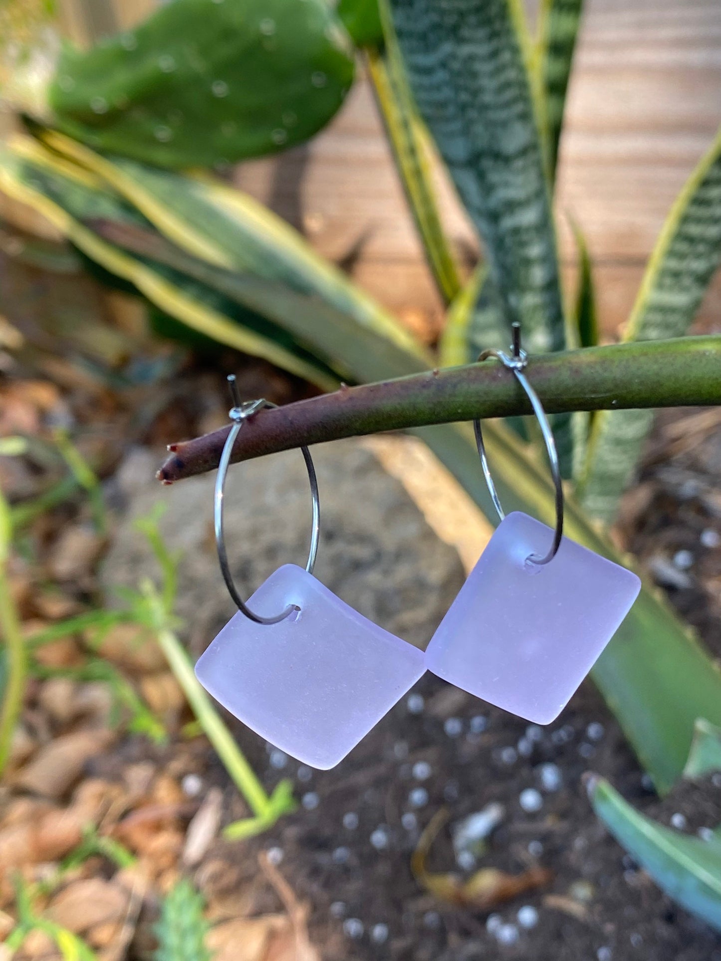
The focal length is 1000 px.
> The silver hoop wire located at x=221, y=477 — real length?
3.0 centimeters
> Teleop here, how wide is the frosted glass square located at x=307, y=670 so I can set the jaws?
2.2 centimeters
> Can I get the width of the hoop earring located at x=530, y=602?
2.2 centimeters
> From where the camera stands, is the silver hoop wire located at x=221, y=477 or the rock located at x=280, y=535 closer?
the silver hoop wire
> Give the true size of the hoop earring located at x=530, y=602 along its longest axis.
4.9 centimeters
